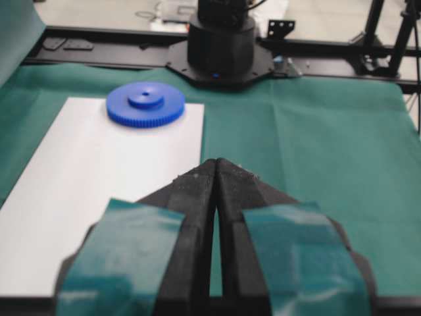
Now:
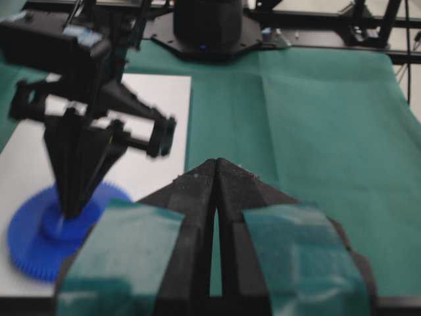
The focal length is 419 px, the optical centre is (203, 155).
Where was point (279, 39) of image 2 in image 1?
[291, 68]
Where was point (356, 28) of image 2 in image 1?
[367, 57]
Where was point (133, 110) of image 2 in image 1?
moved
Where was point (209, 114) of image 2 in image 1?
[221, 142]
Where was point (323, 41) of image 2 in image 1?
[334, 70]
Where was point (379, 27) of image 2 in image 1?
[389, 56]
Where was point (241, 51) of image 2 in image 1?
[253, 80]
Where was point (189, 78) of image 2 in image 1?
[202, 105]
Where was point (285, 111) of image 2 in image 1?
[296, 140]
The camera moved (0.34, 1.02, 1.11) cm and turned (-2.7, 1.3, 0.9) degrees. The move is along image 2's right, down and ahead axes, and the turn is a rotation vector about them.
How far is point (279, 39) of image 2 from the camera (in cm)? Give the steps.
In image 1: (291, 68)
Lens distortion: small
Without the rotation = (291, 68) rotated by (2.7, -1.3, -0.9) degrees = (280, 46)
Disparity in y = 46 - 39 = 7 px, too small to triangulate
Depth: about 77.7 cm
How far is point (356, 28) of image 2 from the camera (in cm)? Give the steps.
In image 1: (367, 57)
Lens distortion: small
Without the rotation = (367, 57) rotated by (2.7, -1.3, -0.9) degrees = (356, 34)
Disparity in y = 34 - 28 = 6 px, too small to triangulate
Depth: about 87.5 cm
